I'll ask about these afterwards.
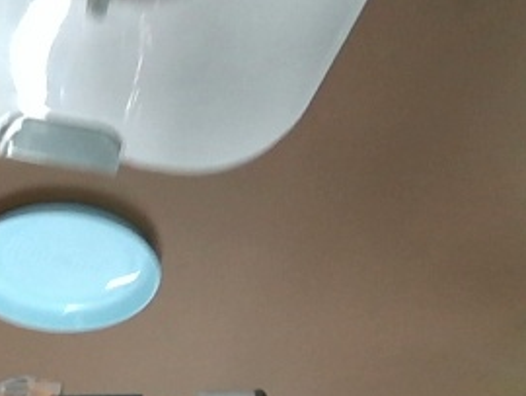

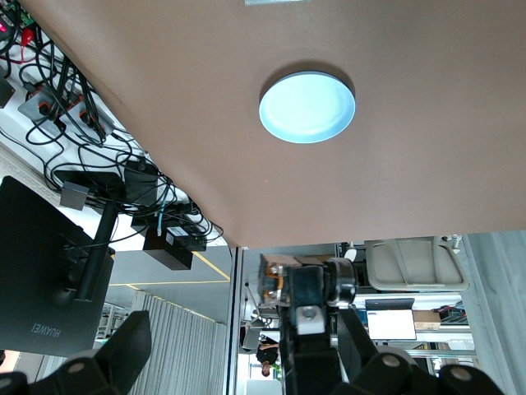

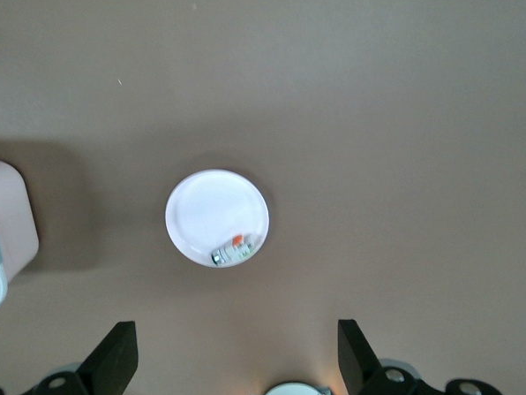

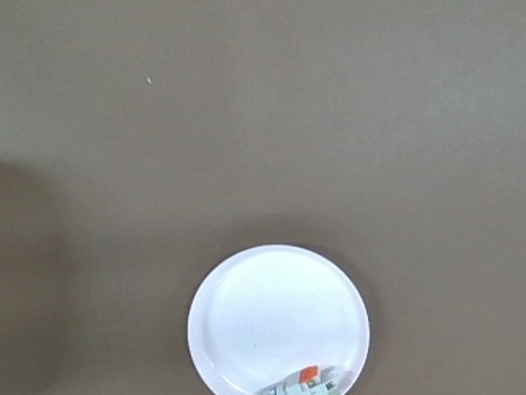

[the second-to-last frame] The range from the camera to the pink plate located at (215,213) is 62.0 centimeters.
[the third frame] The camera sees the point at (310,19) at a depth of 52.7 centimeters.
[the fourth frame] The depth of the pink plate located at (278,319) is 62.3 centimeters.
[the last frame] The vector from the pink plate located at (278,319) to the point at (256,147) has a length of 17.5 centimeters.
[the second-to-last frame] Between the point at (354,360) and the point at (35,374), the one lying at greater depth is the point at (35,374).
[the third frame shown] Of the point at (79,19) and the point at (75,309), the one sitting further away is the point at (75,309).
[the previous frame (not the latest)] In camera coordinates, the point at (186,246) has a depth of 63.3 centimeters.
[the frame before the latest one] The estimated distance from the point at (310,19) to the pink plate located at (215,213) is 35.6 centimeters.
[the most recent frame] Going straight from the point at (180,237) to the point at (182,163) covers 7.5 centimeters.
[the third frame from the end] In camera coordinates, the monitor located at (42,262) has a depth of 75.1 centimeters.
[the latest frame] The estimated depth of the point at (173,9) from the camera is 62.0 centimeters.
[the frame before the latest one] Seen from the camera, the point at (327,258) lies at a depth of 65.4 centimeters.
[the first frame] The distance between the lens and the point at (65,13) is 33.3 centimeters.
